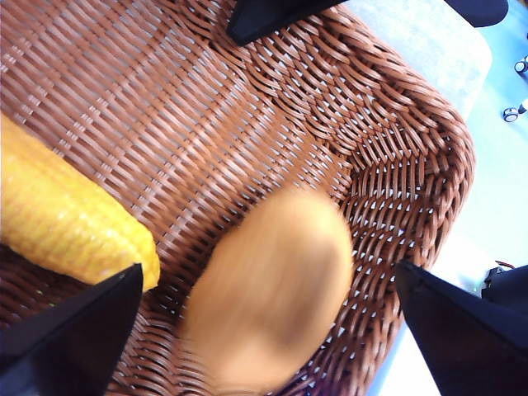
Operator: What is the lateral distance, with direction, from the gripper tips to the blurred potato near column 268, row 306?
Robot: 1 mm left
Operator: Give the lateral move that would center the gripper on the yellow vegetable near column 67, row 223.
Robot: 102 mm left
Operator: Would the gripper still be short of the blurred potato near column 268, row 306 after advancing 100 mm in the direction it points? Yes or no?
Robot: no
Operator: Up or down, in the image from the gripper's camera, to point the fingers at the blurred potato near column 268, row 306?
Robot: down
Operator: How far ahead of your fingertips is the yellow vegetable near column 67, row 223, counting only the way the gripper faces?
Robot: around 57 mm
